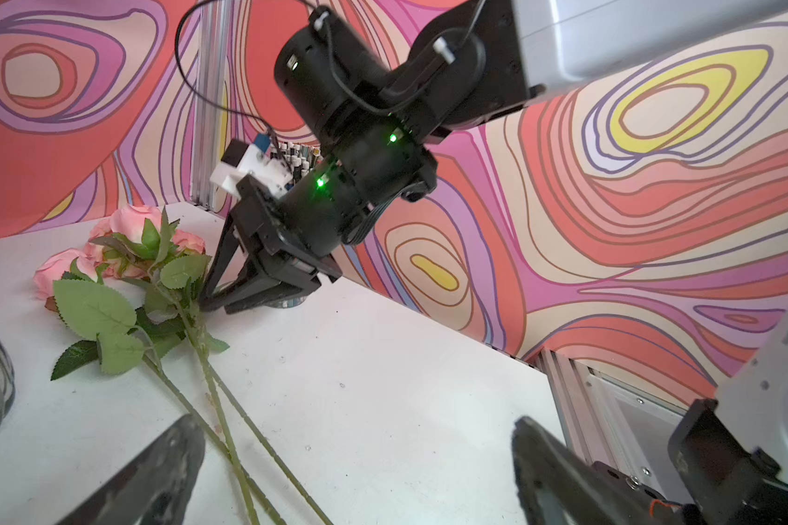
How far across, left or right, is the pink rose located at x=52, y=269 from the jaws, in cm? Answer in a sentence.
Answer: Measured sideways from the fingers, the position of the pink rose located at x=52, y=269 is 29.9 cm to the left.
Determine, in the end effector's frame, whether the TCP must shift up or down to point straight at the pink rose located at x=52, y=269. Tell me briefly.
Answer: It's down in the gripper's frame.
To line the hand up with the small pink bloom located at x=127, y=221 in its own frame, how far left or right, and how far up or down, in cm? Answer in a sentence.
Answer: It's 23.9 cm to the left and 3.1 cm down in the gripper's frame.
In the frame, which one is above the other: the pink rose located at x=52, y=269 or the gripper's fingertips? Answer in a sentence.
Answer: The pink rose located at x=52, y=269 appears above the gripper's fingertips in the frame.
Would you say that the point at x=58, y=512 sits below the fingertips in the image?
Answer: Yes.
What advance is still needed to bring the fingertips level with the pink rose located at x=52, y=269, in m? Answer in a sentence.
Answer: To be level with the pink rose located at x=52, y=269, the gripper must still advance 0.211 m.
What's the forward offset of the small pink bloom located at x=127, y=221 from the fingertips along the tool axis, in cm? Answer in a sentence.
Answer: The forward offset of the small pink bloom located at x=127, y=221 from the gripper's fingertips along the approach axis is 25.1 cm.
